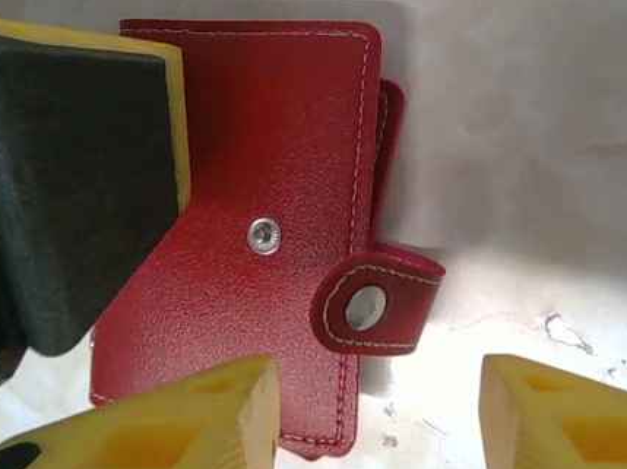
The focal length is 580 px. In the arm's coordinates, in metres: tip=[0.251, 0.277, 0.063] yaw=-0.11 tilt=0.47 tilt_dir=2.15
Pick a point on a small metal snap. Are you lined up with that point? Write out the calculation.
Small metal snap: at (263, 231)
Spot straight below the gripper: (430, 307)
Offset right in the image ≈ -0.042 m
Offset up in the image ≈ 0.014 m
Image right, in the arm's axes = (cos(yaw), sin(yaw)) = (cos(-0.11), sin(-0.11)) = (0.994, -0.110)
Image up, in the arm's axes = (-sin(yaw), cos(yaw)) = (0.110, 0.994)
Move = offset right · image right + offset up · image up = -0.042 · (0.994, -0.110) + 0.014 · (0.110, 0.994) = (-0.040, 0.019) m
Target = tip + move = (0.251, 0.277) + (-0.040, 0.019) = (0.211, 0.296) m
Length of the move = √((-0.040)² + 0.019²) = 0.044 m
Lined up (within 0.02 m)? 0.044 ≥ 0.02, so no
